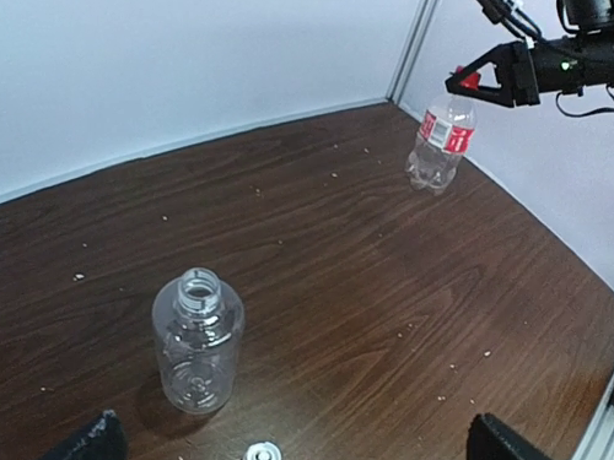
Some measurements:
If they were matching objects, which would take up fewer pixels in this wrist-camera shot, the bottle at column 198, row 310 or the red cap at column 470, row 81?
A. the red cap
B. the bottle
A
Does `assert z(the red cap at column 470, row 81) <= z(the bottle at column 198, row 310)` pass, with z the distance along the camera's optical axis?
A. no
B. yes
A
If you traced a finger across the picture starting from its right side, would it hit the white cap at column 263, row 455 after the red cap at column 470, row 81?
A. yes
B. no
A
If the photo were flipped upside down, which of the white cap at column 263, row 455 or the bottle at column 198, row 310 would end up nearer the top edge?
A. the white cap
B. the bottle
A
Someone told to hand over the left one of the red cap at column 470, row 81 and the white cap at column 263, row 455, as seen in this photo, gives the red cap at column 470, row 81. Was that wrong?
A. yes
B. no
A
